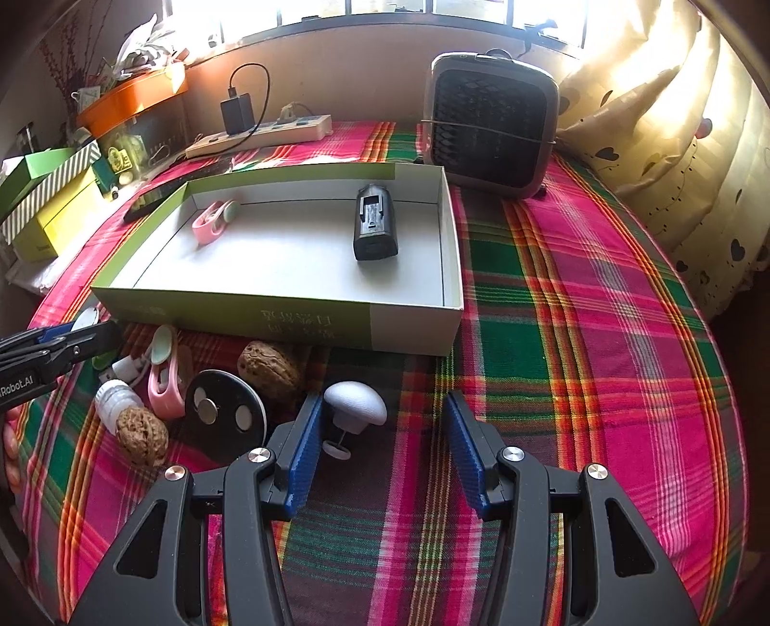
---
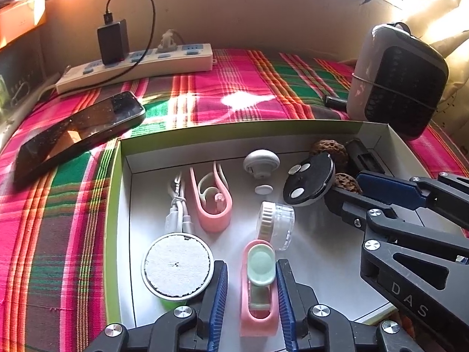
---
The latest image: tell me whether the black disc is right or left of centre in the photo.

right

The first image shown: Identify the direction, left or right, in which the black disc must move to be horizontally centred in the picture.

right

